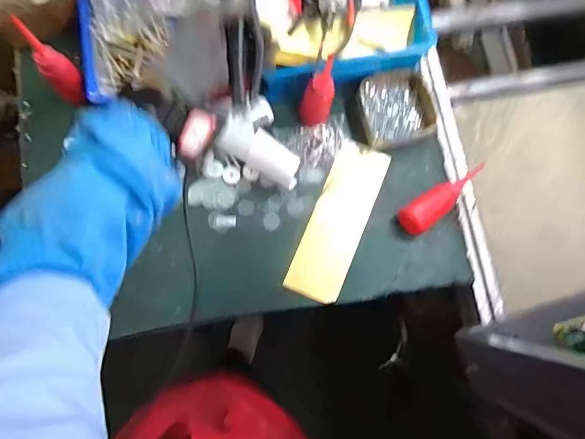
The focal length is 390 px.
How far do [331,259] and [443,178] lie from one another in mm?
226

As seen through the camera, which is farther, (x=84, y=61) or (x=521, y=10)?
(x=521, y=10)

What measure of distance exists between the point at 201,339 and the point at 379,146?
434 millimetres

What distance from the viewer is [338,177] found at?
2.103ft

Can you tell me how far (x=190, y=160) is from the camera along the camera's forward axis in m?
0.386

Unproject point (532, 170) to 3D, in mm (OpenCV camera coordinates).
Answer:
(426, -87, 690)

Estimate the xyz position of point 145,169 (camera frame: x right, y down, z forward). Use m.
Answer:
(-0.129, -0.045, 0.344)

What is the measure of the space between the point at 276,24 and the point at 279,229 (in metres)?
0.312

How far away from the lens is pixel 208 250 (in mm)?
623

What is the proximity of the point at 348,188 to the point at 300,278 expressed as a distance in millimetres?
168

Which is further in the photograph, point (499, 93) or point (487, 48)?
point (487, 48)

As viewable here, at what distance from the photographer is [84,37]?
603 mm

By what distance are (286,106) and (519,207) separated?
0.437 metres

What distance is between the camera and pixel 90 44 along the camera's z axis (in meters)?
0.602

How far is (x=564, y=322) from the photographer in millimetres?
601

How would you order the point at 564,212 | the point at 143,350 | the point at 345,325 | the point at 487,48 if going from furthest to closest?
the point at 345,325 > the point at 487,48 > the point at 564,212 > the point at 143,350

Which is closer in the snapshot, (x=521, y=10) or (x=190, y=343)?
(x=190, y=343)

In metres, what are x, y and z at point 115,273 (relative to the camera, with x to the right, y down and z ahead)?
(-0.153, 0.046, 0.337)

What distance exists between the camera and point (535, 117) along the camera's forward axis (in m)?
0.691

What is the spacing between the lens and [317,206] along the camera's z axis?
2.067ft

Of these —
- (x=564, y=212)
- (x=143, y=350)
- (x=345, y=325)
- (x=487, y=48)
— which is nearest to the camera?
(x=143, y=350)

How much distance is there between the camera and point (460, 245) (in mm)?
624

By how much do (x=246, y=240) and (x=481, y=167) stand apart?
0.404m
